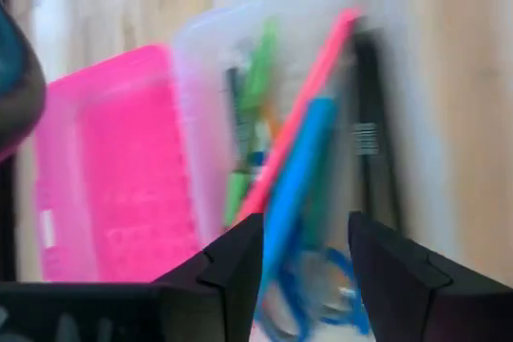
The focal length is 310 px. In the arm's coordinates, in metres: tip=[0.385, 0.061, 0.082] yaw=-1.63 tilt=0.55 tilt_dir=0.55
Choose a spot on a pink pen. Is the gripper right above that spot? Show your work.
Pink pen: pixel (300, 104)
Spot straight below the gripper: (342, 217)
Offset right in the picture ≈ -0.020 m
Offset up in the picture ≈ 0.067 m
Picture right, in the arm's axes = (cos(yaw), sin(yaw)) = (cos(-1.63), sin(-1.63)) = (-0.059, -0.998)
Picture up, in the arm's axes = (-sin(yaw), cos(yaw)) = (0.998, -0.059)
Move = offset right * picture right + offset up * picture up = -0.020 * (-0.059, -0.998) + 0.067 * (0.998, -0.059) = (0.068, 0.016) m
Target = tip + move = (0.385, 0.061) + (0.068, 0.016) = (0.453, 0.077) m
Length of the move = sqrt(0.068^2 + 0.016^2) = 0.070 m
Lined up (within 0.02 m)? 0.070 >= 0.02, so no
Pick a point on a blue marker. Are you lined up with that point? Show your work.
Blue marker: pixel (296, 190)
Spot straight below the gripper: (342, 217)
Offset right in the picture ≈ -0.022 m
Offset up in the picture ≈ 0.017 m
Picture right, in the arm's axes = (cos(yaw), sin(yaw)) = (cos(-1.63), sin(-1.63)) = (-0.059, -0.998)
Picture up, in the arm's axes = (-sin(yaw), cos(yaw)) = (0.998, -0.059)
Move = offset right * picture right + offset up * picture up = -0.022 * (-0.059, -0.998) + 0.017 * (0.998, -0.059) = (0.018, 0.021) m
Target = tip + move = (0.385, 0.061) + (0.018, 0.021) = (0.403, 0.082) m
Length of the move = sqrt(0.018^2 + 0.021^2) = 0.028 m
Lined up (within 0.02 m)? 0.028 >= 0.02, so no
